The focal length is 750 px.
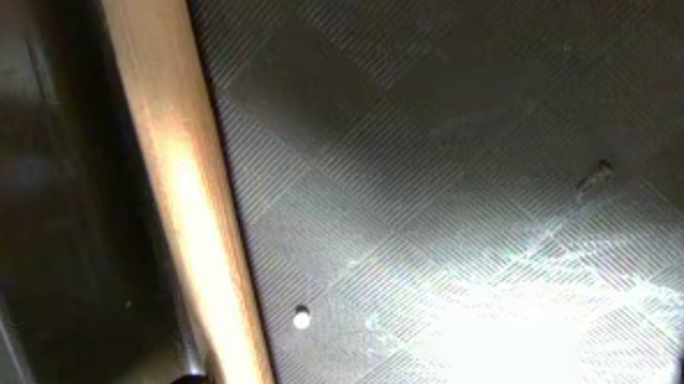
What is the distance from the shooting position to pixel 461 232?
0.281 feet

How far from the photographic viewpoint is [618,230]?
0.267ft

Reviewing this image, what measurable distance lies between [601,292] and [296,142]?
4.0 cm

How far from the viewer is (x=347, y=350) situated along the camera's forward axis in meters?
0.10

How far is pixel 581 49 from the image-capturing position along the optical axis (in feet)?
0.23

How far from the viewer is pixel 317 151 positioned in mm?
84

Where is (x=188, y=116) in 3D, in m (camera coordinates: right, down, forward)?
(-0.016, -0.008, 0.081)

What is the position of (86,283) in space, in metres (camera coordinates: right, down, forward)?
(-0.029, 0.010, 0.091)

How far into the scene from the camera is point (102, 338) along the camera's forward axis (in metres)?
0.10

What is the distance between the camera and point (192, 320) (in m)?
0.10

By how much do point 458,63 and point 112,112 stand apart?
0.04 m

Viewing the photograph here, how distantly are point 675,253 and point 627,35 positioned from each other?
0.03m

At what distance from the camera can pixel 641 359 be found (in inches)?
3.57

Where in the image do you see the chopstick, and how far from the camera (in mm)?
(167, 126), 82 mm

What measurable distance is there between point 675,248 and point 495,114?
2.7cm
